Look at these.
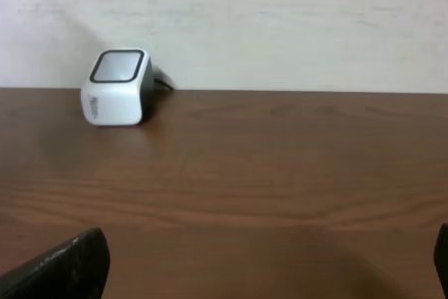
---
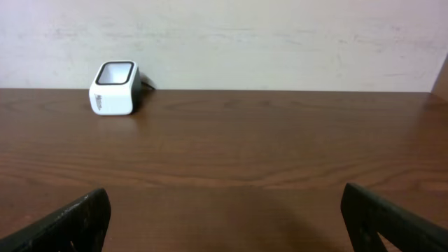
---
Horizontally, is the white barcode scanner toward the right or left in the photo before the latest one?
left
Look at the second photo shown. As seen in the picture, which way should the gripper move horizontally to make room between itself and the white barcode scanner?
right
